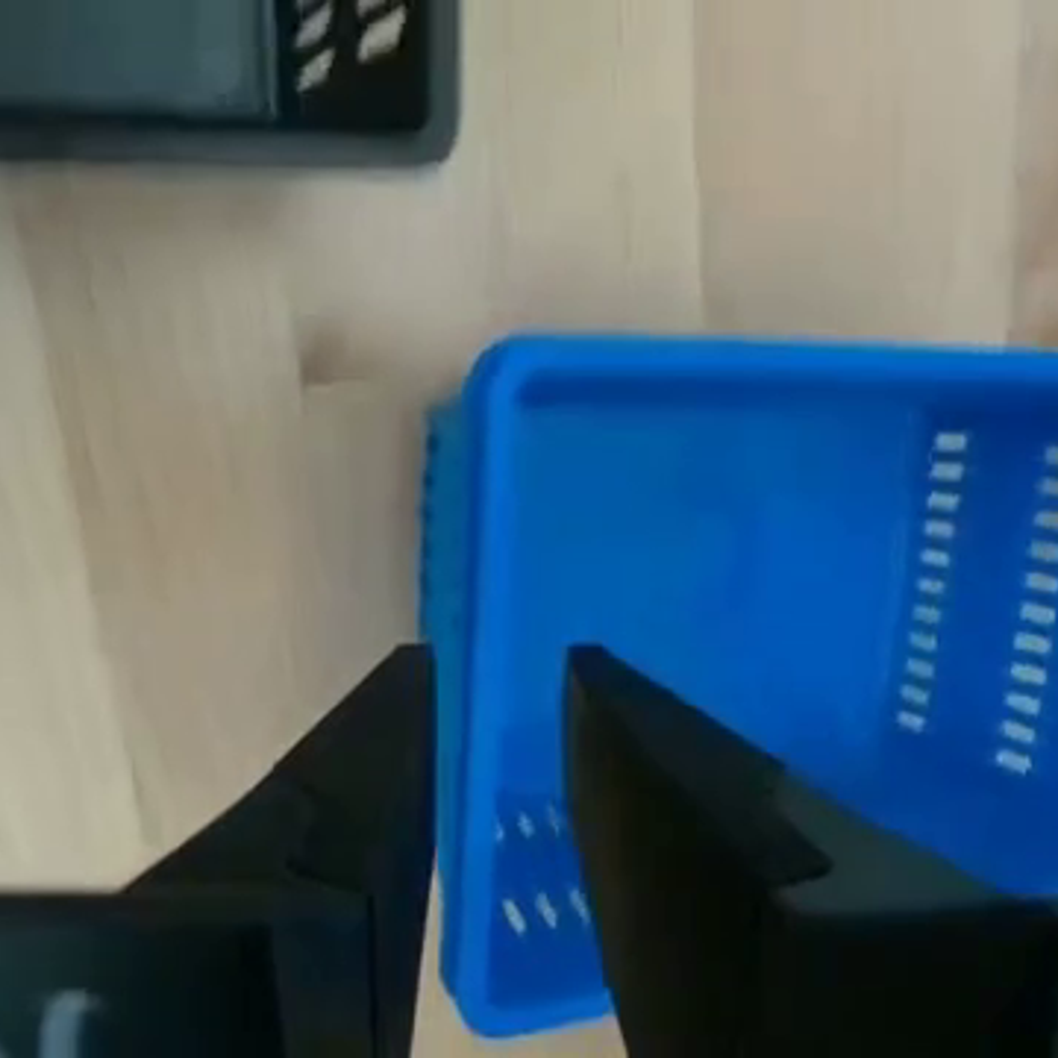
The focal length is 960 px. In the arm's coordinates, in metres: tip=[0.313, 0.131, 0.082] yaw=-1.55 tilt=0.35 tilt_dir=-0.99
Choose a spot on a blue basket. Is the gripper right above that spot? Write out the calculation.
Blue basket: at (827, 636)
Going straight down, the gripper lands at: (331, 544)
Error right in the picture ≈ 0.131 m
Error up in the picture ≈ -0.033 m
Picture right, in the arm's axes = (cos(yaw), sin(yaw)) = (cos(-1.55), sin(-1.55)) = (0.021, -1.000)
Picture up, in the arm's axes = (-sin(yaw), cos(yaw)) = (1.000, 0.021)
Move = error right × picture right + error up × picture up = 0.131 × (0.021, -1.000) + (-0.033) × (1.000, 0.021) = (-0.030, -0.132) m
Goal = tip + move = (0.313, 0.131) + (-0.030, -0.132) = (0.283, -0.001) m
Length of the move = √((-0.030)² + (-0.132)²) = 0.135 m
Lined up (within 0.02 m)? 0.135 ≥ 0.02, so no
